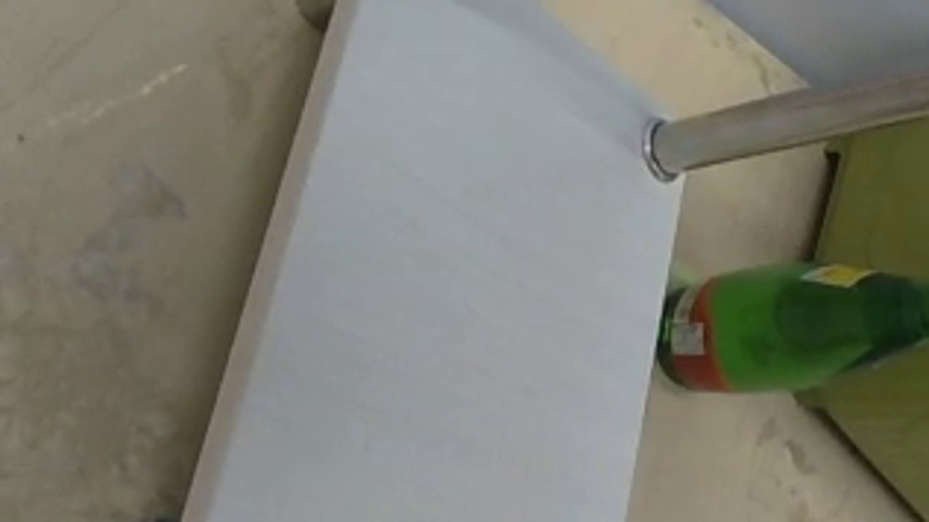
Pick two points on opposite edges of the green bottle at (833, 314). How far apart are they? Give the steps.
Real size: about 5.4 cm
Edge pixels: (830, 267), (838, 372)
Size in the image = sqrt((838 - 830)^2 + (372 - 267)^2) = 105 px
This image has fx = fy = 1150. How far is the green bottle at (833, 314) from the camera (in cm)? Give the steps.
Depth = focal length * real size / size in the image = 1150 * 5.4 / 105 = 59.1 cm
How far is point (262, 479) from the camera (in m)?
0.373
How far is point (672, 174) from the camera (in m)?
0.548
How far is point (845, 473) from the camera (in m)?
0.784
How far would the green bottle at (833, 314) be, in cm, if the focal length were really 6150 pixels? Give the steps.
Depth = focal length * real size / size in the image = 6150 * 5.4 / 105 = 316.3 cm
